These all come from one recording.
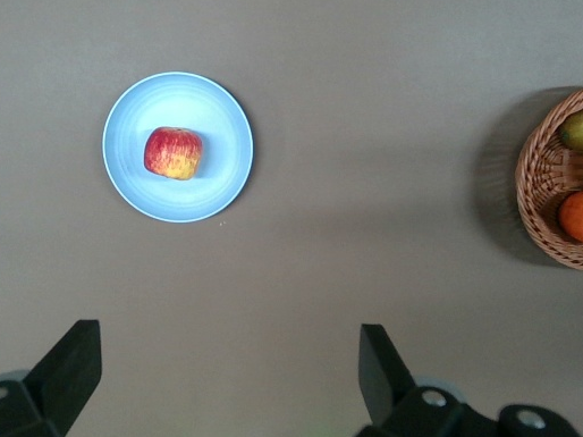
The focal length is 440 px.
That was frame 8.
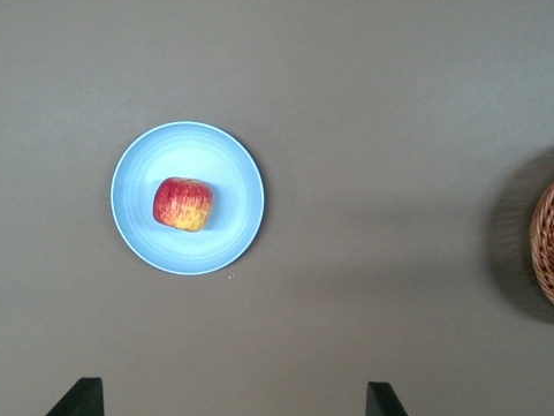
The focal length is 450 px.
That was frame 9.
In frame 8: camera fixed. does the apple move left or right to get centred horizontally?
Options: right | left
right
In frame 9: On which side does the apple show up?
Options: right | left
left
